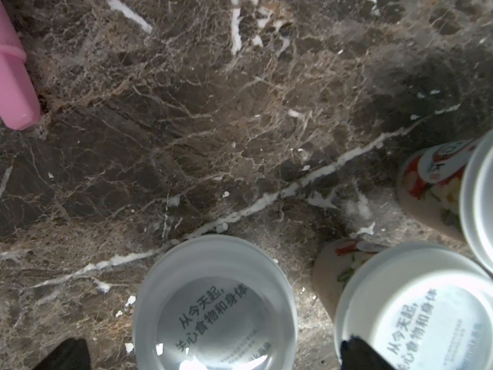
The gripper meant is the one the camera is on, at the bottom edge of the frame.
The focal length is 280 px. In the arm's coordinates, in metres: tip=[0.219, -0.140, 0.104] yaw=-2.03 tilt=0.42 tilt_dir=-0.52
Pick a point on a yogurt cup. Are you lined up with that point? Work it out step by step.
Yogurt cup: at (214, 326)
Where the gripper would land: (213, 320)
Offset right in the image ~ 0.000 m
Offset up in the image ~ -0.002 m
Image right, in the arm's axes = (cos(yaw), sin(yaw)) = (cos(-2.03), sin(-2.03)) = (-0.443, -0.896)
Image up, in the arm's axes = (-sin(yaw), cos(yaw)) = (0.896, -0.443)
Move = offset right * image right + offset up * image up = 0.000 * (-0.443, -0.896) + (-0.002) * (0.896, -0.443) = (-0.002, 0.001) m
New position = tip + move = (0.219, -0.140) + (-0.002, 0.001) = (0.217, -0.139) m
Length of the move = sqrt((-0.002)**2 + 0.001**2) = 0.002 m
Lined up (within 0.02 m)? 0.002 < 0.02, so yes
